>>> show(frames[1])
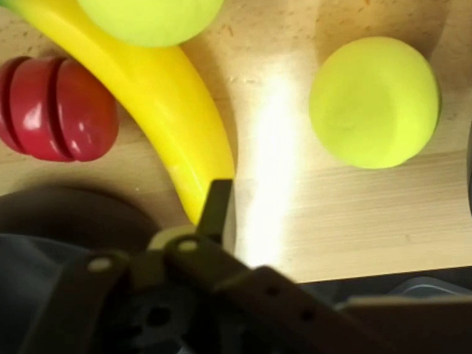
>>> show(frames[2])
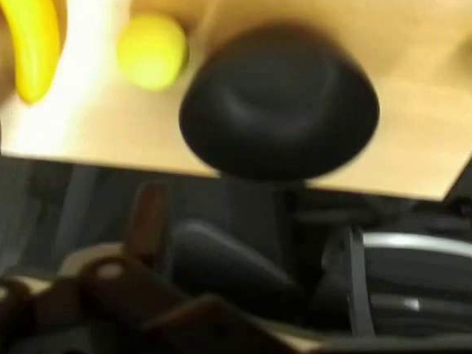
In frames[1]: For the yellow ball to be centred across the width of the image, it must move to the left.
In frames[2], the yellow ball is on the left.
